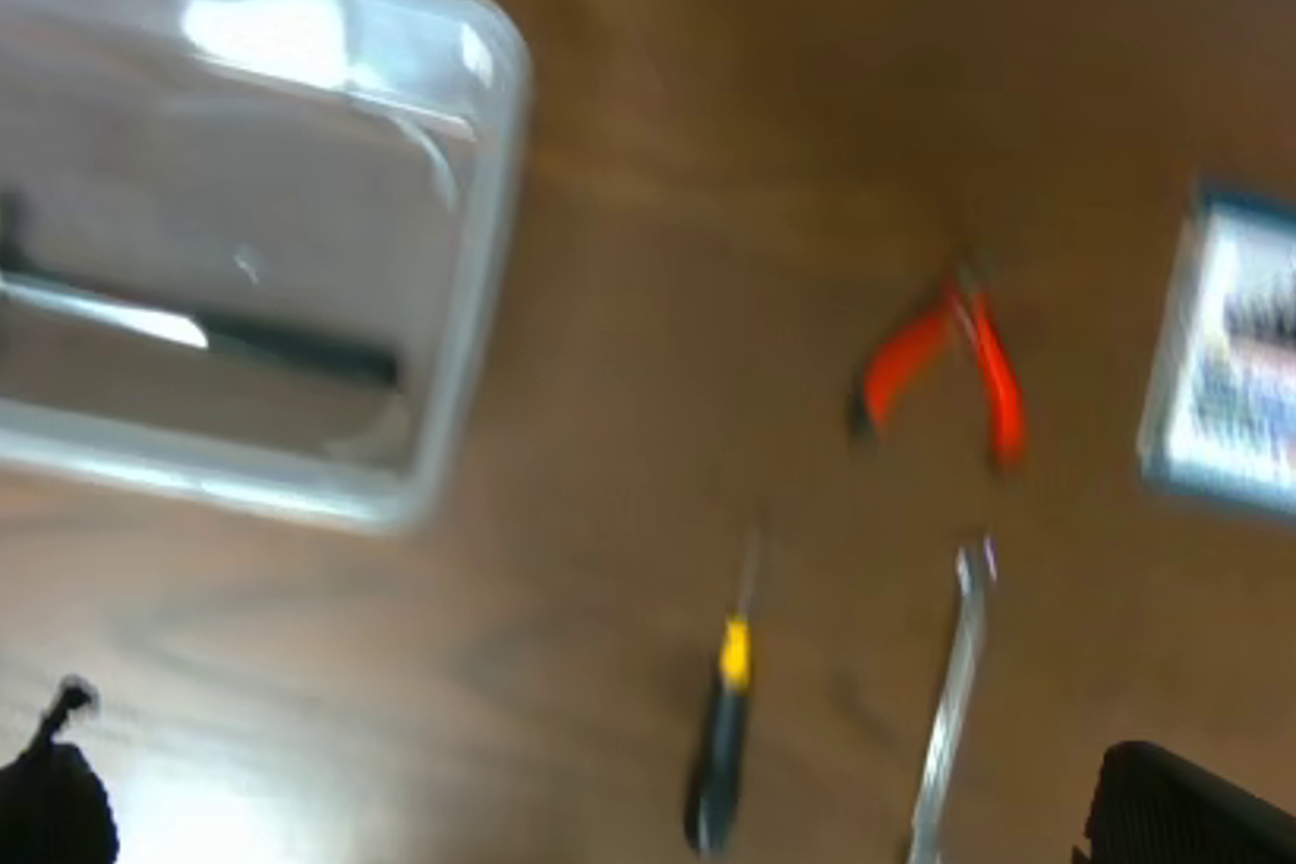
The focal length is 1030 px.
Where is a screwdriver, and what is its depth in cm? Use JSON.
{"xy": [714, 774], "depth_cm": 45.1}
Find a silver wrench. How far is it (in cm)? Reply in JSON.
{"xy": [972, 556], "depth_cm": 47.5}
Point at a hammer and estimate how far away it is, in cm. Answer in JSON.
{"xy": [1, 282], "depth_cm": 42.2}
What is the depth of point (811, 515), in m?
0.47
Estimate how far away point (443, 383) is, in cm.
35.6
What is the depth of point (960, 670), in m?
0.47
